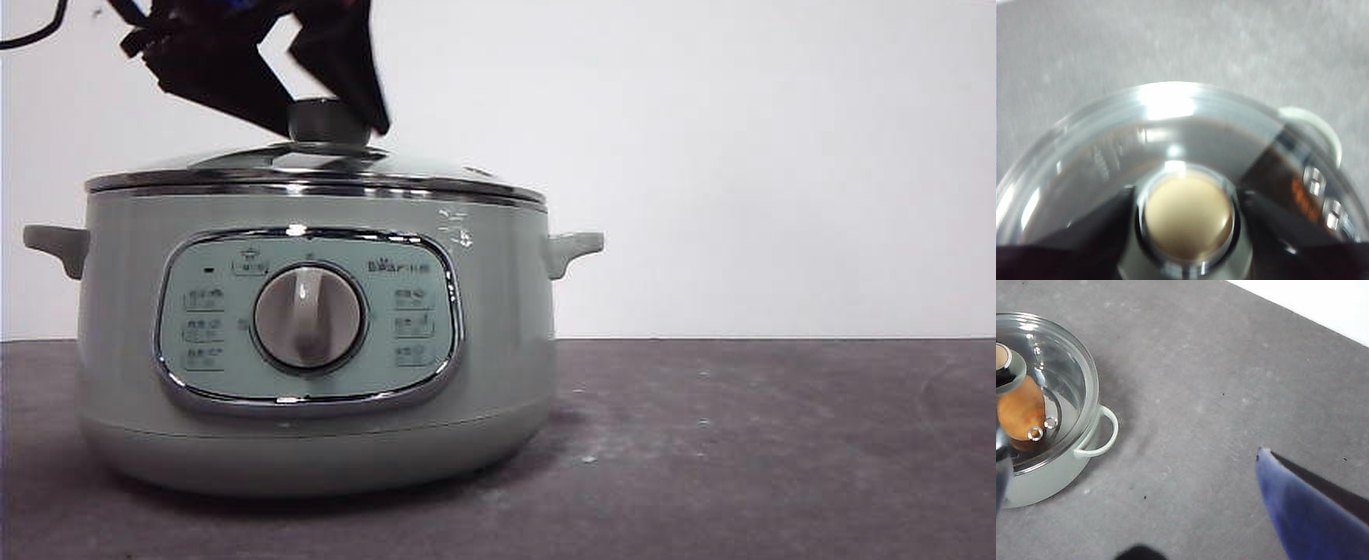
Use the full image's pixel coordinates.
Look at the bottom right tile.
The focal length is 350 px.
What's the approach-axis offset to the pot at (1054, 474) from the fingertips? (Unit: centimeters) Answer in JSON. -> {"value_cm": 24.9}
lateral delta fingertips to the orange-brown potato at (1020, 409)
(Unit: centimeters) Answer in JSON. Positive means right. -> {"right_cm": -14.8}
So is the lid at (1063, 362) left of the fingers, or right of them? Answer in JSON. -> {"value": "left"}
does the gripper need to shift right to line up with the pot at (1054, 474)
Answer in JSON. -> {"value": false}
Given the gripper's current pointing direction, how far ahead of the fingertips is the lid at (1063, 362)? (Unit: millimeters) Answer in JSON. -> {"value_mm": 367}
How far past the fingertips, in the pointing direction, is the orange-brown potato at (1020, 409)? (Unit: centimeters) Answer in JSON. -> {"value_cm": 29.8}
